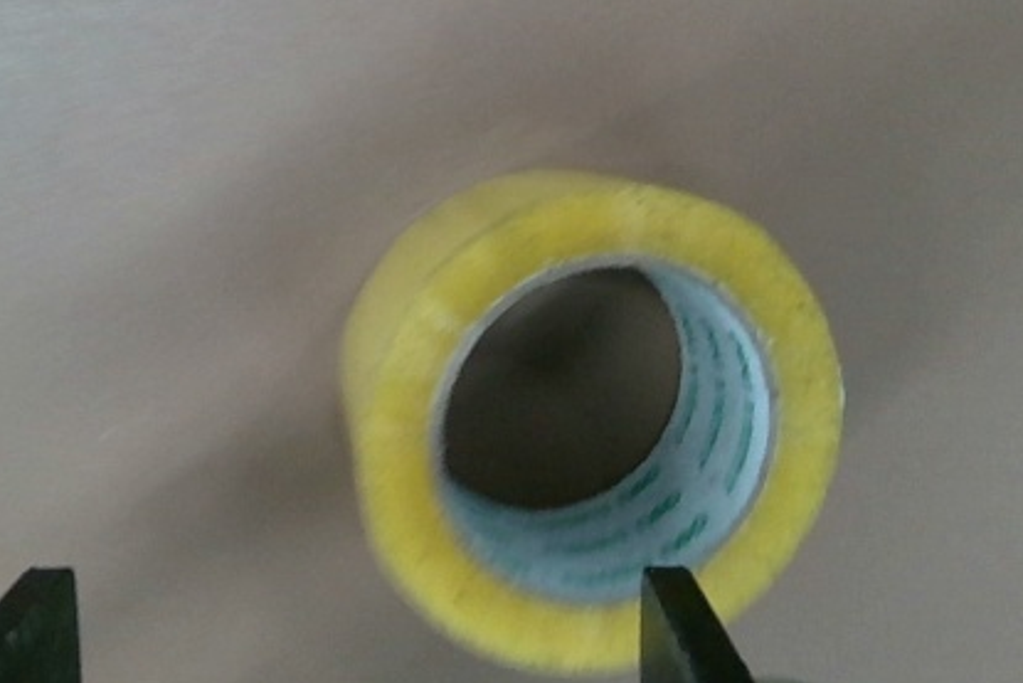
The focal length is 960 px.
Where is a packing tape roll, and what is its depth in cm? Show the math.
Pixel: (531, 588)
Edges: (354, 455), (839, 380)
Apparent size = √((839 - 354)² + (455 - 380)²) = 491 px
Physical size ≈ 10.6 cm
Depth = focal length · physical size / apparent size = 960 · 10.6 / 491 = 20.7 cm
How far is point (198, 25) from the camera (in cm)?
22.2
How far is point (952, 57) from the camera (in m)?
0.257
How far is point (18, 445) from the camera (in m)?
0.228
